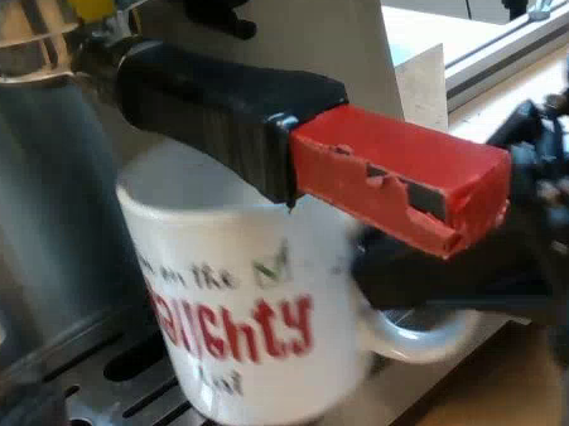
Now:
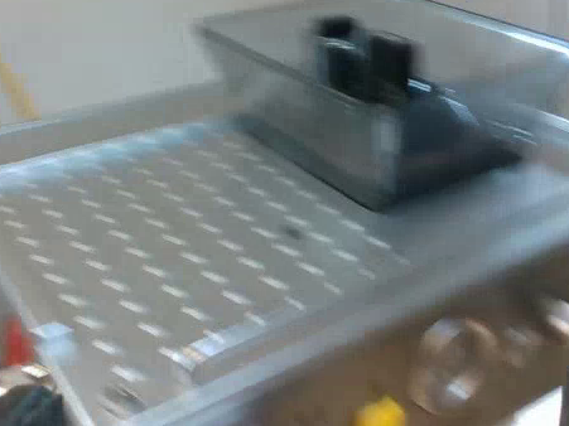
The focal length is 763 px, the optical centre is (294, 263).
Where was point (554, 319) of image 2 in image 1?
out of view
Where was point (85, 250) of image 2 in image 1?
out of view
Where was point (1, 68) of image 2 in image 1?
out of view
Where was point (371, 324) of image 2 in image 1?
out of view
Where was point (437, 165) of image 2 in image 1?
out of view
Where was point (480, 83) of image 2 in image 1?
out of view
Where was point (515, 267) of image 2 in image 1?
out of view
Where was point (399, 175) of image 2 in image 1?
out of view
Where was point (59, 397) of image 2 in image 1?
on the gripper
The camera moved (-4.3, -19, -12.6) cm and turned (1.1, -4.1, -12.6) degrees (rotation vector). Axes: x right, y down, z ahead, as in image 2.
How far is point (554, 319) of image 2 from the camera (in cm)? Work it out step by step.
Match in image 1: out of view, so can't triangulate
Depth by eye ≈ 35.3 cm
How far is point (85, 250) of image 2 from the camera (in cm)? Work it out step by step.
Match in image 1: out of view, so can't triangulate
Depth by eye ≈ 33.2 cm
